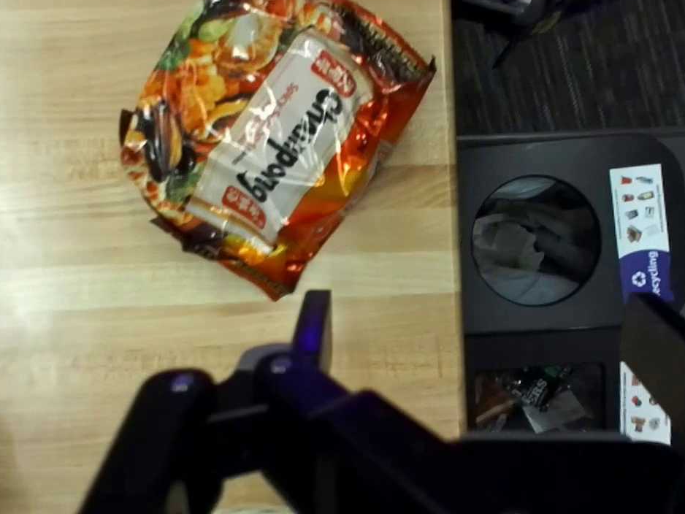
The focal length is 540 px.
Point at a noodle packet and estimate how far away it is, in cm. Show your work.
Location: (278, 134)
Edges: (162, 53), (363, 188)
Span in the image = √((363 - 162)² + (188 - 53)²) = 242 px
Real span ≈ 13.2 cm
Depth = focal length · real span / span in the image = 540 · 13.2 / 242 = 29.5 cm
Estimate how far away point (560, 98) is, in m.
1.35
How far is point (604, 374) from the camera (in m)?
0.81
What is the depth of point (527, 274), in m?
0.89
